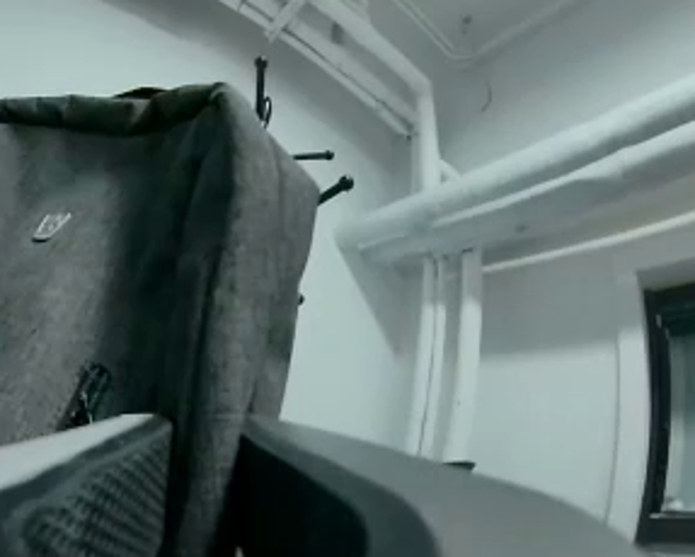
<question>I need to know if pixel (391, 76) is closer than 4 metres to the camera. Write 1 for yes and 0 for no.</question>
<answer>1</answer>
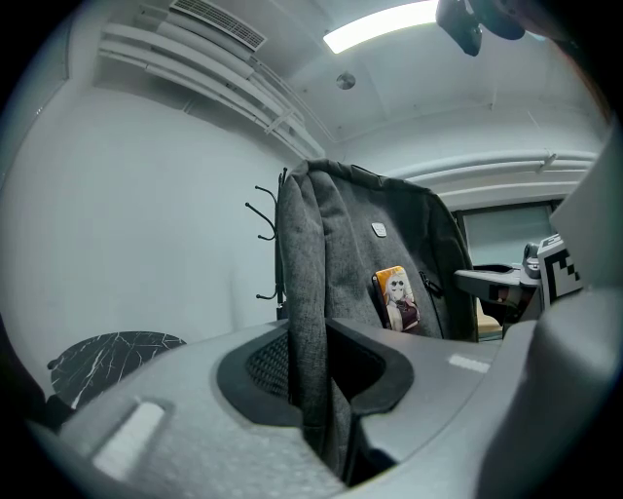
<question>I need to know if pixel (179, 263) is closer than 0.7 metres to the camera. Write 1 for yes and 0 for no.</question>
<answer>0</answer>
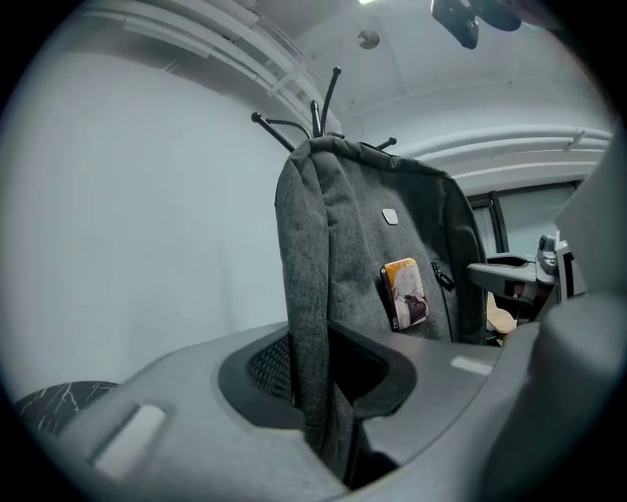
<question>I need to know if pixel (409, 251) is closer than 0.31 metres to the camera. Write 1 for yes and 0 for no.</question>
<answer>1</answer>
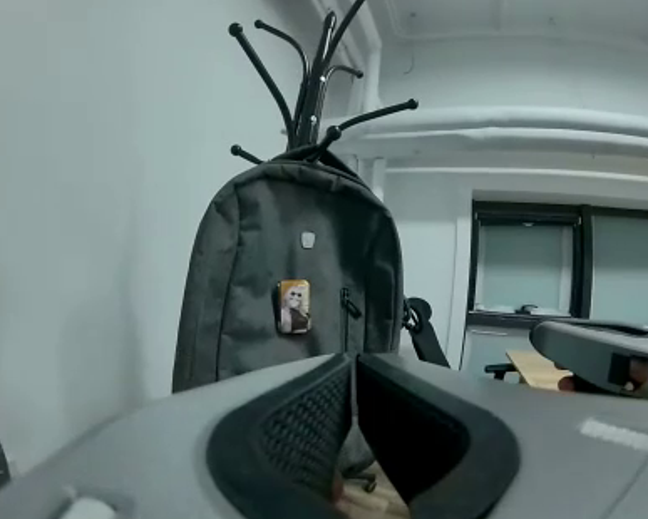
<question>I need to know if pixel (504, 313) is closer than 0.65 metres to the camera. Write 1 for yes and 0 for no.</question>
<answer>0</answer>
